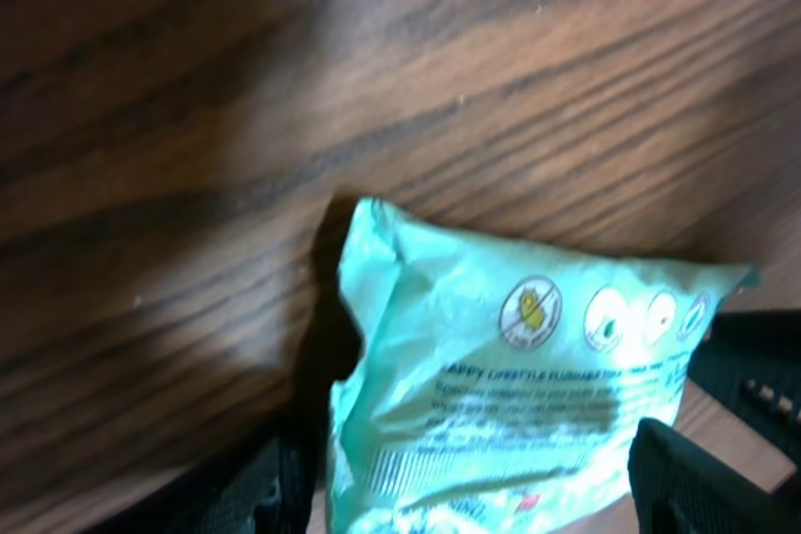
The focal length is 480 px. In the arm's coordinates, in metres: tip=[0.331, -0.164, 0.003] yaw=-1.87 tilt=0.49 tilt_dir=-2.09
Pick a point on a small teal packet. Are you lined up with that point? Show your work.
Small teal packet: at (533, 338)
Spot straight below the gripper: (458, 438)
Gap right in the picture ~ 0.014 m
Gap up in the picture ~ 0.021 m
Picture right, in the arm's axes = (cos(yaw), sin(yaw)) = (cos(-1.87), sin(-1.87)) = (-0.295, -0.956)
Picture up, in the arm's axes = (-sin(yaw), cos(yaw)) = (0.956, -0.295)
Move = gap right * picture right + gap up * picture up = 0.014 * (-0.295, -0.956) + 0.021 * (0.956, -0.295) = (0.016, -0.020) m
Target = tip + move = (0.331, -0.164) + (0.016, -0.020) = (0.347, -0.184) m
Length of the move = sqrt(0.016**2 + (-0.020)**2) = 0.026 m
Lined up (within 0.02 m)? 0.026 >= 0.02, so no
